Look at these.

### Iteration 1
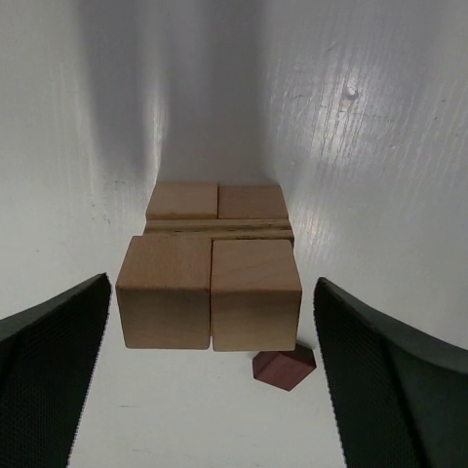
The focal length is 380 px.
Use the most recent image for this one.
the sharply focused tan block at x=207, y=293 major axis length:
4.2 centimeters
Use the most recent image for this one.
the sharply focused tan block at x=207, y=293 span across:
2.9 centimeters

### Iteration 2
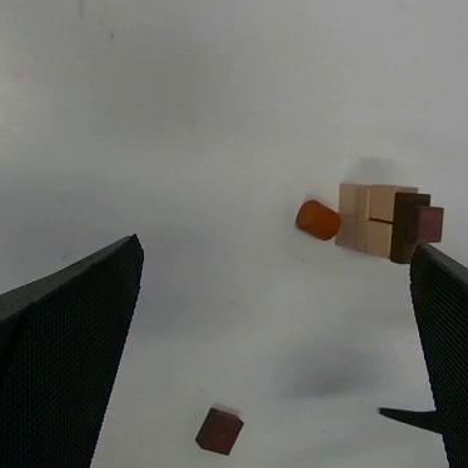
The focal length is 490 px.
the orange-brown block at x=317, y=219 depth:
43.5 centimeters
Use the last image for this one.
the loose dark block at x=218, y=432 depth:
41.1 centimeters
